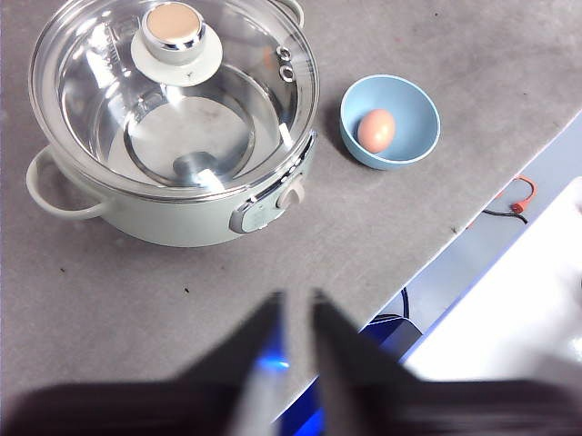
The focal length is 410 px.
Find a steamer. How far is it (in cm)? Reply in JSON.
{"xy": [182, 219], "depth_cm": 34.8}
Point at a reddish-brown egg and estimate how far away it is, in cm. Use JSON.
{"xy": [376, 129], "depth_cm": 48.4}
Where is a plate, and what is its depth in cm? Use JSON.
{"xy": [413, 100], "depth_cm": 50.2}
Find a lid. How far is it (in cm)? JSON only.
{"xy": [90, 83], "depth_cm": 37.9}
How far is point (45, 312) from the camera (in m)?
0.405
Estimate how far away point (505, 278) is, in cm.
54.4
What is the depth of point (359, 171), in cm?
50.6
